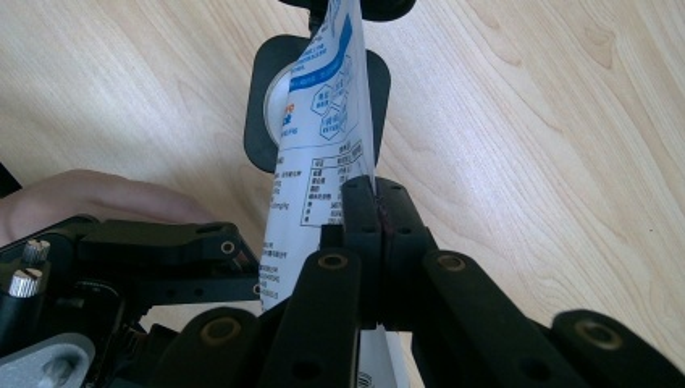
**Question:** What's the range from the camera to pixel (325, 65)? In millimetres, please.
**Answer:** I'd say 138 mm.

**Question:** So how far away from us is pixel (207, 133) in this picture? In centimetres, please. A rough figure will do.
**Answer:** Around 26 cm.

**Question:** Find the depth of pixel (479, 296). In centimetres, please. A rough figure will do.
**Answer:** About 6 cm.

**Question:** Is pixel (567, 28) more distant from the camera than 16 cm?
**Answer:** Yes

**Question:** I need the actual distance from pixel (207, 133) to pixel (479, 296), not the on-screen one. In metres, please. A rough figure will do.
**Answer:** My estimate is 0.24 m.

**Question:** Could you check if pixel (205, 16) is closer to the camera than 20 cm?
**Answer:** No

